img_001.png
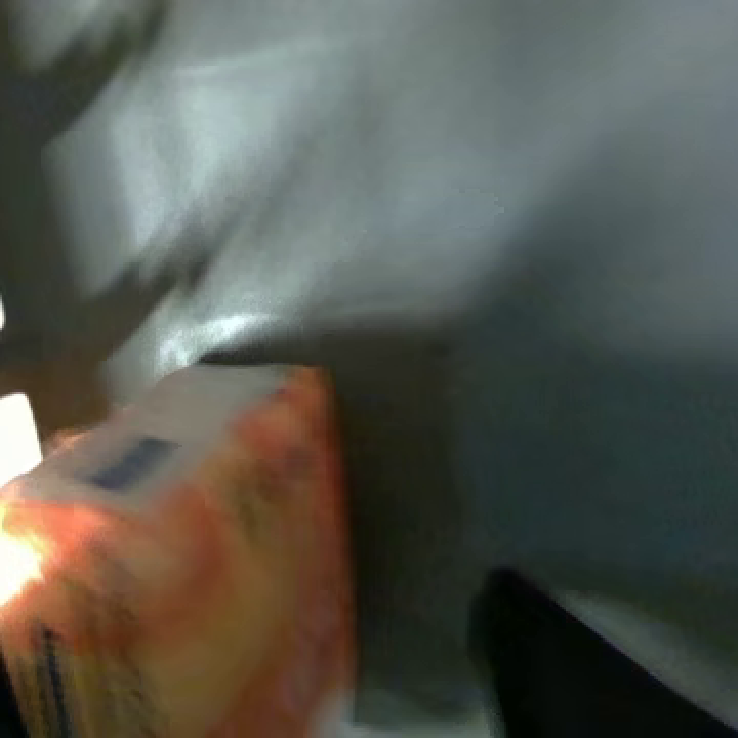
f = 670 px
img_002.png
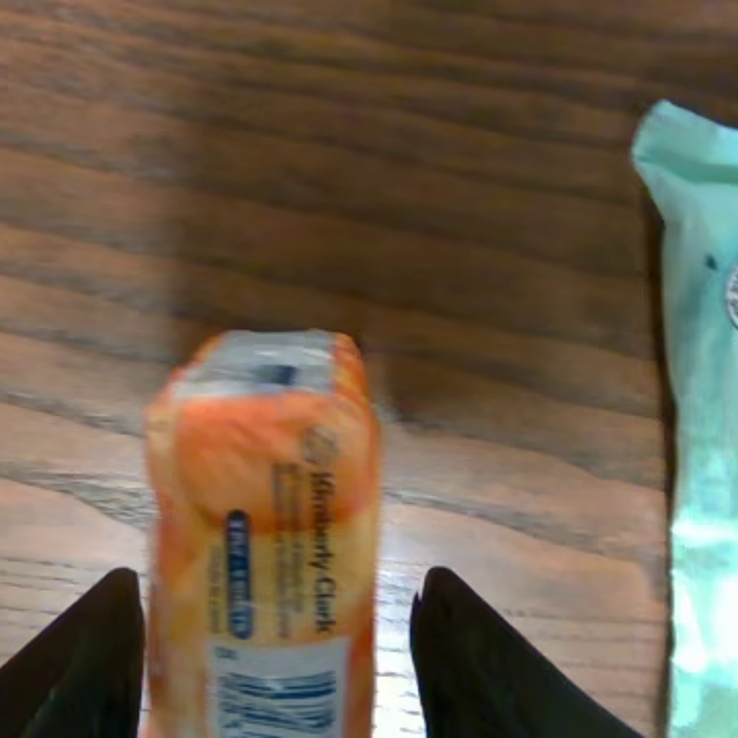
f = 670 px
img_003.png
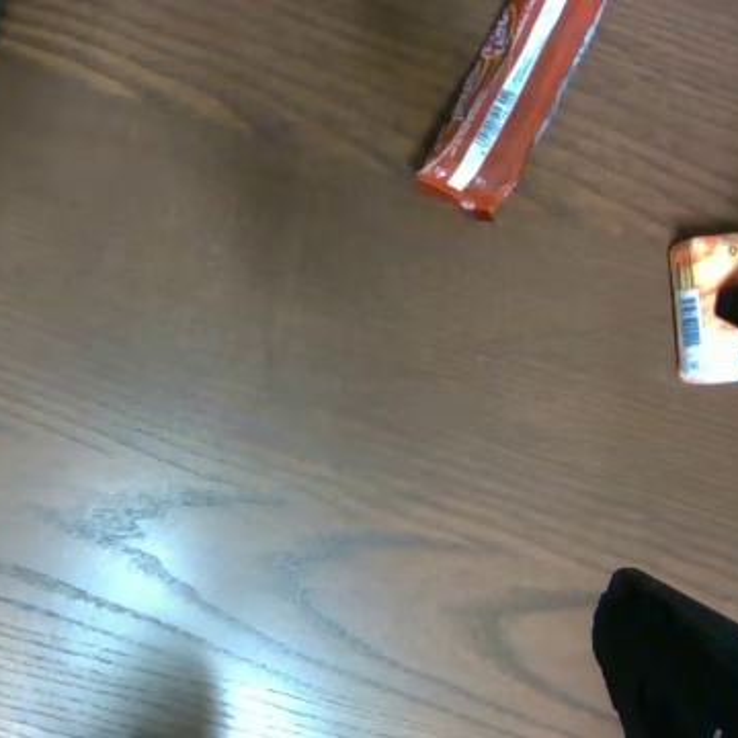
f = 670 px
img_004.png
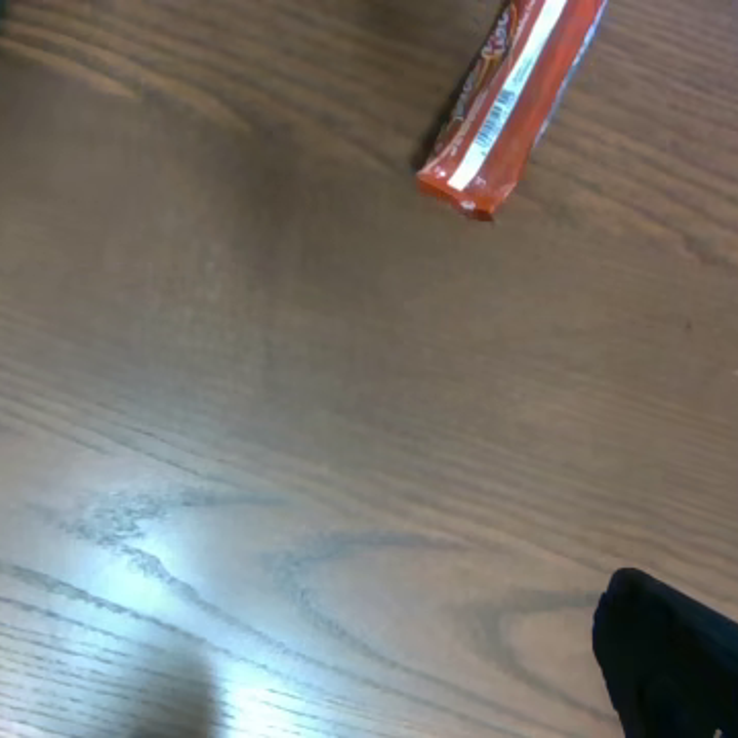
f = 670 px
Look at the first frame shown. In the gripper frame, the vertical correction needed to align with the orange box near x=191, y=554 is 2.5 centimeters up.
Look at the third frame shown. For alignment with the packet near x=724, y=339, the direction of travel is right.
